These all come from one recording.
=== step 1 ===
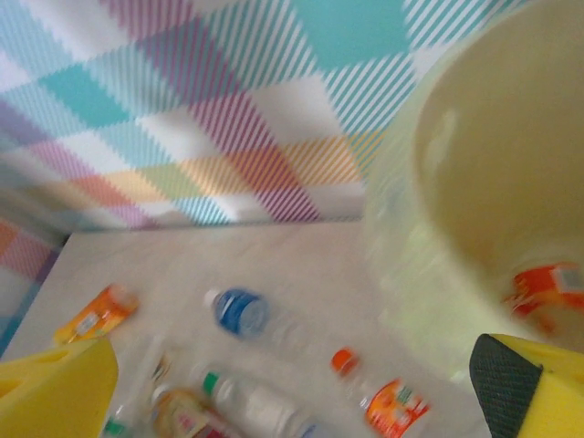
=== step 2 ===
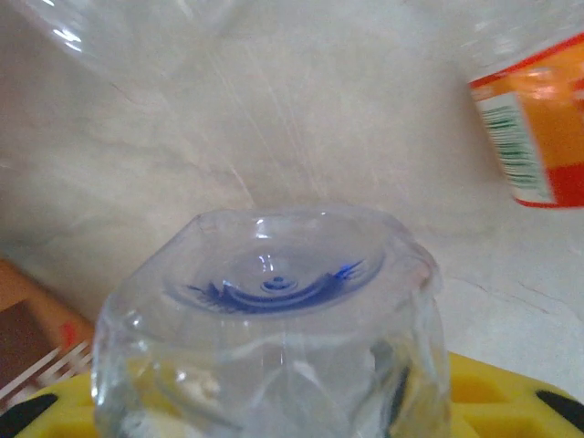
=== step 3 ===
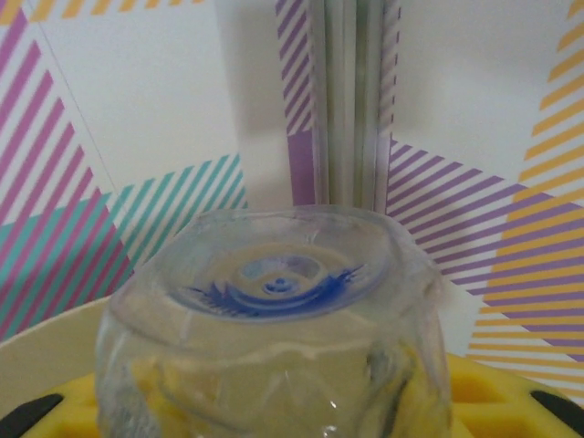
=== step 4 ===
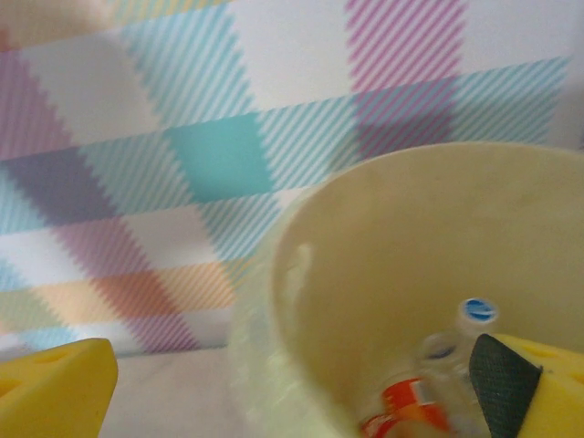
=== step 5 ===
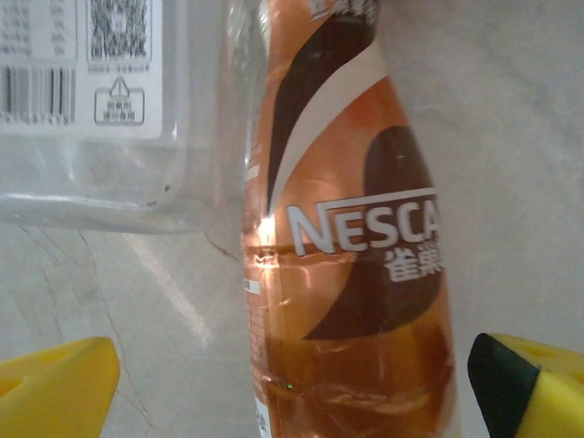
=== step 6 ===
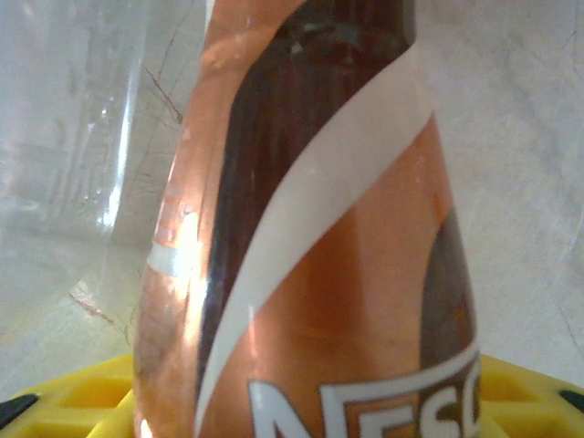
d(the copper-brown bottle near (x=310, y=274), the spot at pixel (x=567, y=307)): 99 mm
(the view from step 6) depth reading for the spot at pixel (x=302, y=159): 64 mm
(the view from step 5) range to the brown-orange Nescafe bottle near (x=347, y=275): 81 mm
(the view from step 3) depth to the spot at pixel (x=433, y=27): 199 mm
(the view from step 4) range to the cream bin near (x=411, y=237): 340 mm
